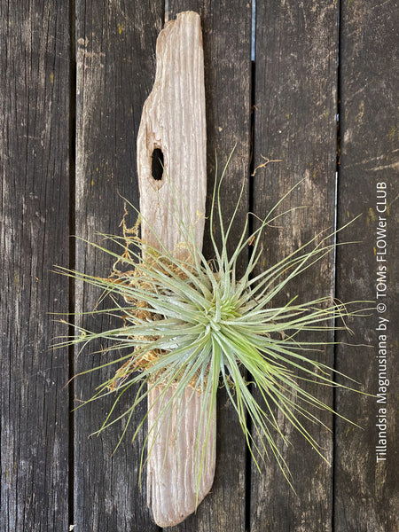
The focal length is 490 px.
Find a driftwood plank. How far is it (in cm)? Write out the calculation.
Location: (162, 228)
Edges: (176, 19), (176, 522)
Size in the image = 522 − 19 = 503 px
Physical size ≈ 36.2 cm
Distance = focal length × physical size ÷ size in the image = 490 × 36.2 ÷ 503 = 35.3 cm
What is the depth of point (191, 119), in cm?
35.1
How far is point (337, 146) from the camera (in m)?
0.365
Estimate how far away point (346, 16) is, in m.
0.362
